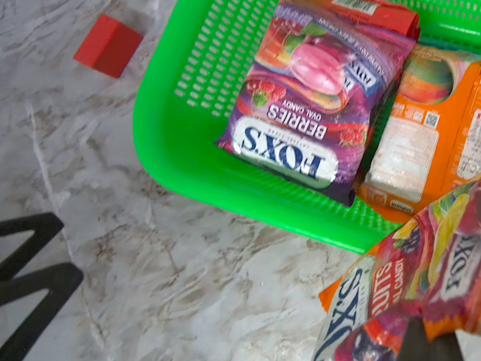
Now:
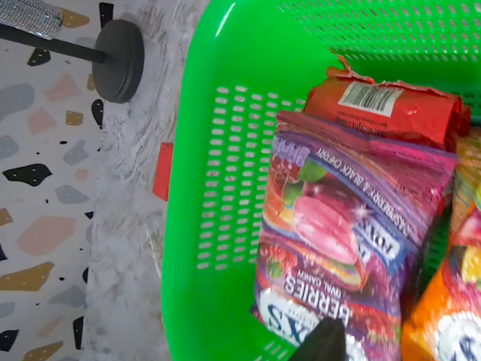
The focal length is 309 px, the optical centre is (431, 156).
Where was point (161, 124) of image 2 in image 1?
[88, 4]
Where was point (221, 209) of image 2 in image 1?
[204, 60]
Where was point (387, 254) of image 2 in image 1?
[366, 84]
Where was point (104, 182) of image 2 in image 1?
out of view
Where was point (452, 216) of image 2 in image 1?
[404, 82]
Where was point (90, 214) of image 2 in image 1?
out of view
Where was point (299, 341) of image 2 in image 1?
[273, 153]
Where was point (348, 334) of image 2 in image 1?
[323, 144]
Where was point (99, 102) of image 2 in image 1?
out of view
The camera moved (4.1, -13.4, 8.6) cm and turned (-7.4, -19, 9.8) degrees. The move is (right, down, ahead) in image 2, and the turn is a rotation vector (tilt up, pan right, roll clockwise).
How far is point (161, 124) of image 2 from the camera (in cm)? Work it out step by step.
Same point in image 1: (88, 4)
Lens distortion: small, but non-square pixels can throw off triangulation
Depth by eye ≈ 41.8 cm
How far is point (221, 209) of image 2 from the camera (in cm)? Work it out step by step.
Same point in image 1: (204, 60)
Lens distortion: small, but non-square pixels can throw off triangulation
Depth by eye ≈ 23.5 cm
